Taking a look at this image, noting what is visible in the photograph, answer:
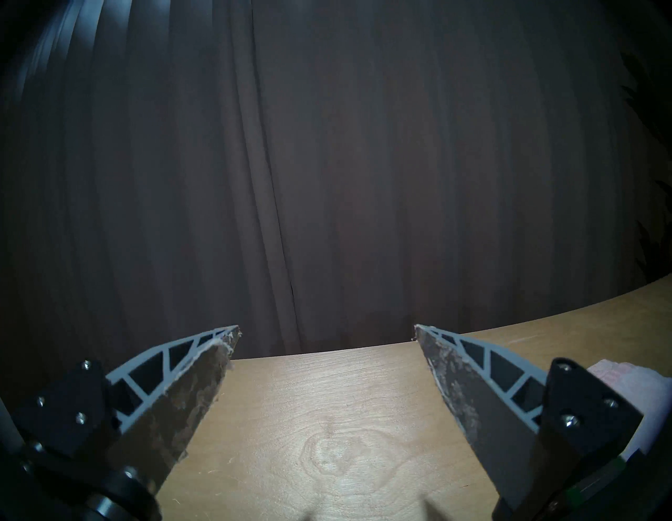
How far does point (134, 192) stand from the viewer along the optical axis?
0.894 metres

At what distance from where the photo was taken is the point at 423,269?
0.923 m

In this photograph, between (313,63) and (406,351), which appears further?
(313,63)

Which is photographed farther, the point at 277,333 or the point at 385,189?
the point at 277,333

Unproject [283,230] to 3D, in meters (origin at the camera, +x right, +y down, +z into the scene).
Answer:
(-0.175, -0.103, 0.920)

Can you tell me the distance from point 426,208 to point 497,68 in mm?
575

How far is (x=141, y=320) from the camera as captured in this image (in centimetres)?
100.4

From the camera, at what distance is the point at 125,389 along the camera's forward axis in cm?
6.1

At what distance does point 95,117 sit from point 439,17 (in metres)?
1.398

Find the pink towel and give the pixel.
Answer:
[642, 394]

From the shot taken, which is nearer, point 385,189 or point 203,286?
point 385,189

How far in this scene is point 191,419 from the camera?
72 millimetres

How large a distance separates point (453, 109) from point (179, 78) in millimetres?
983

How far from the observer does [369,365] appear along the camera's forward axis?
0.361 m

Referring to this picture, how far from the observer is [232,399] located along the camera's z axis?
322mm

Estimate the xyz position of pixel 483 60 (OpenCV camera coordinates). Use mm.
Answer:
(534, -701, 758)

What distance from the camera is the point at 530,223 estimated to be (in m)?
0.862

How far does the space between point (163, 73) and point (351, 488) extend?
1.261 metres
